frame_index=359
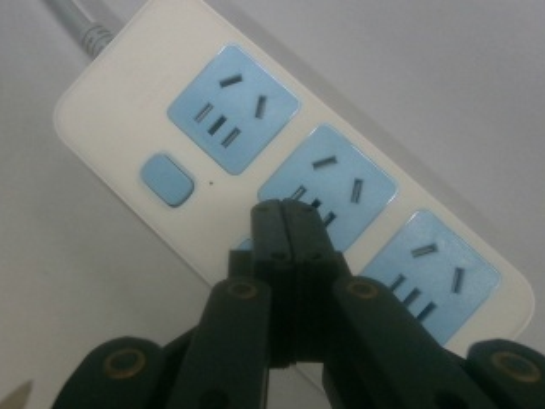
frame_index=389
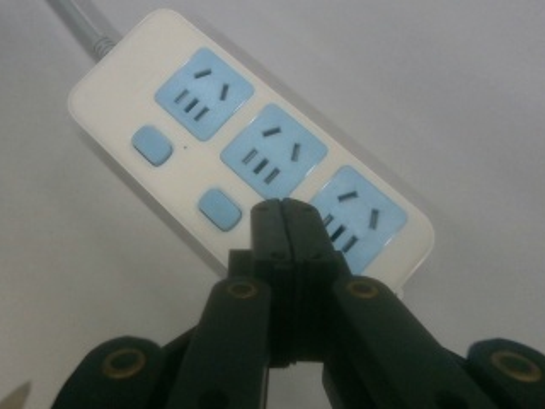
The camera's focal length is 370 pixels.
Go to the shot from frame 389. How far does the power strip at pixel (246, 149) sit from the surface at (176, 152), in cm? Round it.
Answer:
3 centimetres
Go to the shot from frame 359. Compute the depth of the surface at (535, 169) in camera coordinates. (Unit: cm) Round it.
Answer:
15 centimetres
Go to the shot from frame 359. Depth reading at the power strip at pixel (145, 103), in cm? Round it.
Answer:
13 centimetres
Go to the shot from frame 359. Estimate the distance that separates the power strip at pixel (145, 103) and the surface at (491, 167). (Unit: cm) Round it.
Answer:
14 centimetres
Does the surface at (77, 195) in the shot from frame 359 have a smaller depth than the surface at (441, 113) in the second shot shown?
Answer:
yes
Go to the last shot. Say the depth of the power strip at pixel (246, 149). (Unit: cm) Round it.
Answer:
16 centimetres
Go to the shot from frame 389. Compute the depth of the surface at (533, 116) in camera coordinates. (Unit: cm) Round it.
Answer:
19 centimetres
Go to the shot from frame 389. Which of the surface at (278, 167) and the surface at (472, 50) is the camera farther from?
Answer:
the surface at (472, 50)
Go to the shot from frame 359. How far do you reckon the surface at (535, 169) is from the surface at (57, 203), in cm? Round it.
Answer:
20 centimetres
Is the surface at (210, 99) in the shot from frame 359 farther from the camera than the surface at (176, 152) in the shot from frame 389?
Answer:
no
